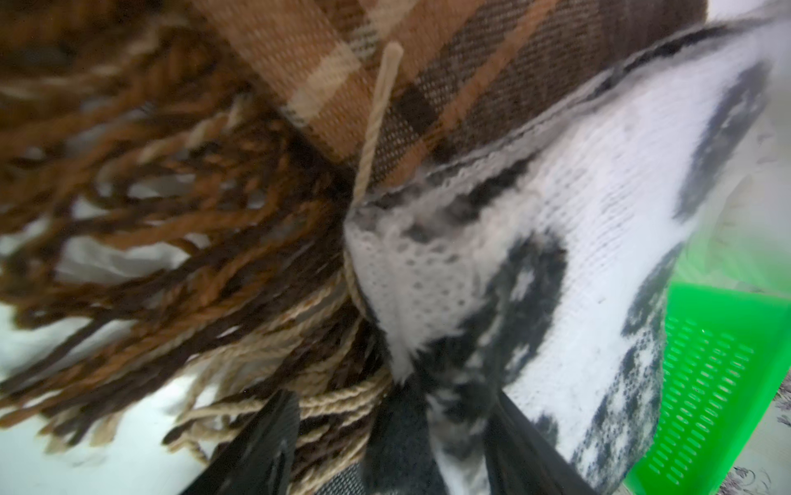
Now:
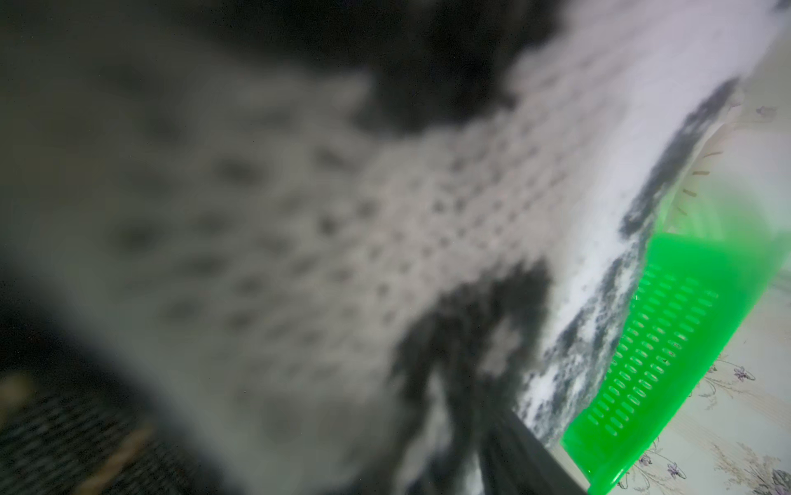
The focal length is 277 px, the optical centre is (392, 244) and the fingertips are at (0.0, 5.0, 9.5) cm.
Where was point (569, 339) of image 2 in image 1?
[600, 418]
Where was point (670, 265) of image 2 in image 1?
[704, 321]
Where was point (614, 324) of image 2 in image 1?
[646, 388]
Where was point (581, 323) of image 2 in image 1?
[608, 403]
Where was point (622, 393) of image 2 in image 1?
[678, 444]
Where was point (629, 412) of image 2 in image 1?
[687, 461]
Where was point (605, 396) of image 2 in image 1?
[662, 446]
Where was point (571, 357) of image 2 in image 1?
[606, 428]
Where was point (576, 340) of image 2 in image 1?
[607, 415]
